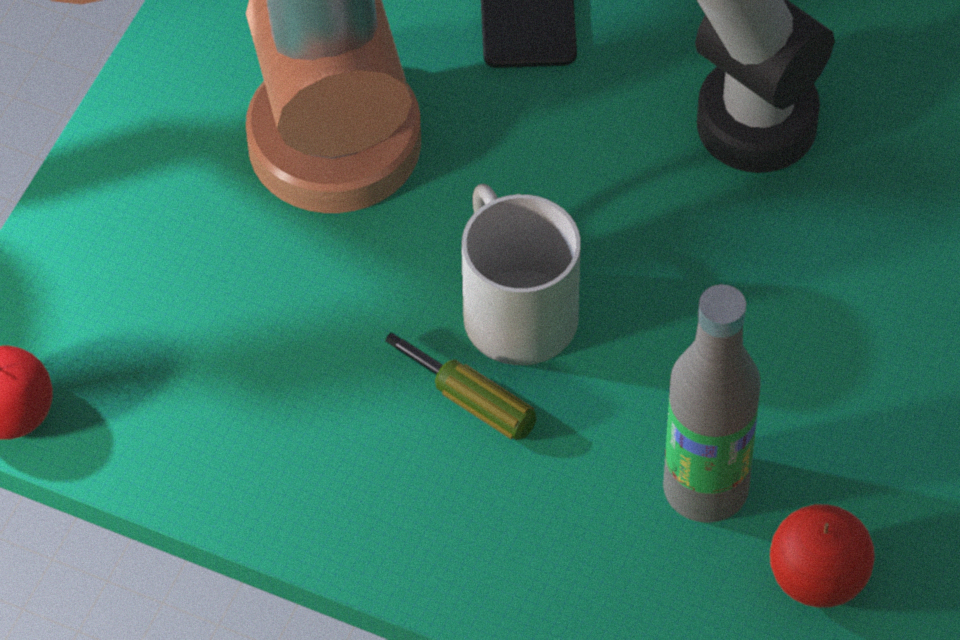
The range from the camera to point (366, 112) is 2.5 metres.
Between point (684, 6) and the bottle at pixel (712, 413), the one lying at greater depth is point (684, 6).
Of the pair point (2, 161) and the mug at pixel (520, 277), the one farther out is point (2, 161).
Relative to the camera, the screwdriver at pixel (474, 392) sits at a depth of 2.4 metres.
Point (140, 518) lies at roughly 2.4 metres from the camera.
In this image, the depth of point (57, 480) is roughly 2.4 metres.
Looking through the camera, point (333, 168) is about 2.5 metres away.
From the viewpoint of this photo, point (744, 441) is 2.3 metres away.
